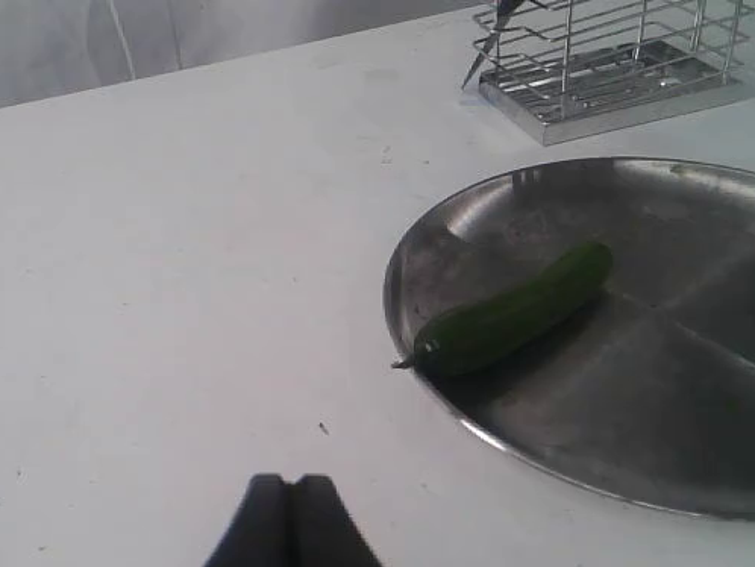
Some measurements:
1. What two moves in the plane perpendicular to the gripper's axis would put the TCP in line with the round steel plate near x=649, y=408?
Right by 14.9 centimetres / down by 6.6 centimetres.
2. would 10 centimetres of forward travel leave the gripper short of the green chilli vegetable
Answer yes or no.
Yes.
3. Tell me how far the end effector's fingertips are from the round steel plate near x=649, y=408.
24.0 centimetres.
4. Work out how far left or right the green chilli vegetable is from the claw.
Right by 10.0 centimetres.
